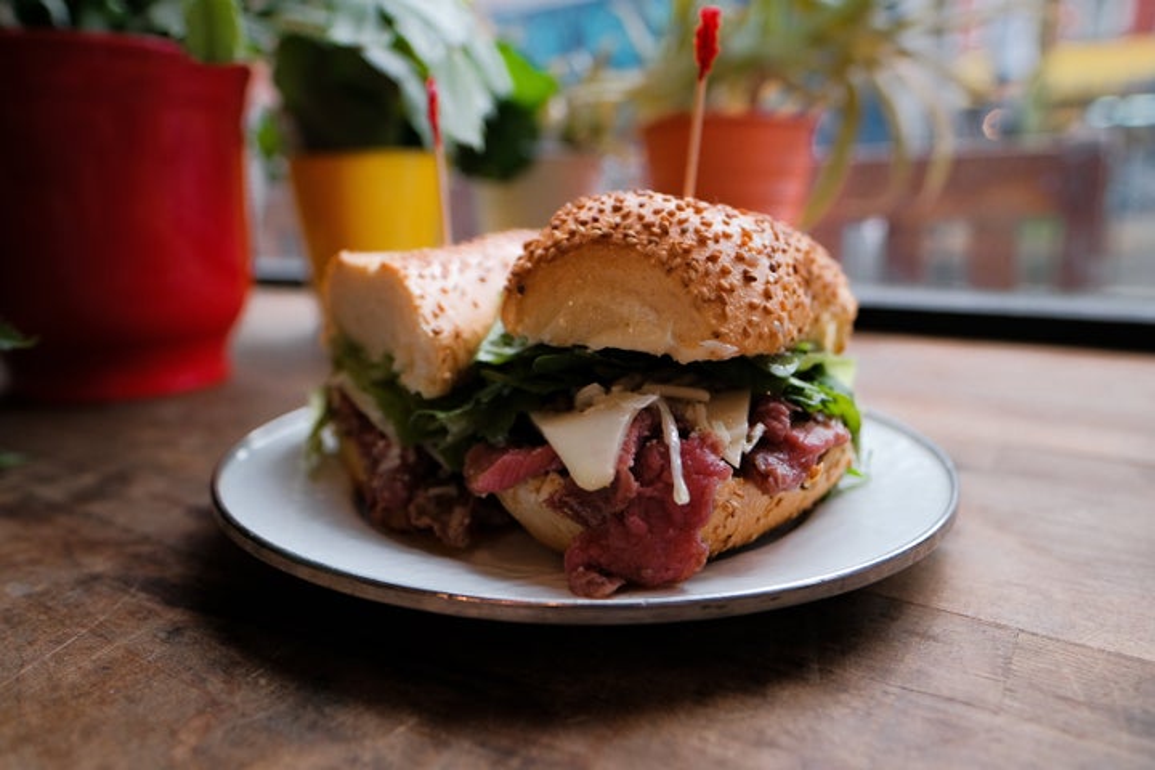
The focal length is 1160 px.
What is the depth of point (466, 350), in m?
0.402
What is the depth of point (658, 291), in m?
0.350
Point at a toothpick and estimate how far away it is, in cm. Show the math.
Location: (700, 89)
Opposite edges: (687, 196), (711, 5)
Apparent span = √((711 − 687)² + (196 − 5)²) = 193 px
Physical span ≈ 6.2 cm
Distance = focal length × physical span / apparent span = 1160 × 6.2 / 193 = 37.3 cm
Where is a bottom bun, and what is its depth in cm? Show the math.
Location: (722, 525)
Opposite edges: (514, 515), (844, 474)
Apparent span = √((844 − 514)² + (515 − 474)²) = 333 px
Physical span ≈ 9.9 cm
Distance = focal length × physical span / apparent span = 1160 × 9.9 / 333 = 34.5 cm
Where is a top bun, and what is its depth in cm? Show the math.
Location: (676, 281)
Opposite edges: (512, 271), (852, 297)
Apparent span = √((852 − 512)² + (297 − 271)²) = 341 px
Physical span ≈ 10.5 cm
Distance = focal length × physical span / apparent span = 1160 × 10.5 / 341 = 35.7 cm
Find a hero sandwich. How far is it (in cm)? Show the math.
Location: (631, 389)
Opposite edges: (342, 432), (838, 355)
Apparent span = √((838 − 342)² + (432 − 355)²) = 502 px
Physical span ≈ 15.4 cm
Distance = focal length × physical span / apparent span = 1160 × 15.4 / 502 = 35.6 cm
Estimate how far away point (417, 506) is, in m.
0.368
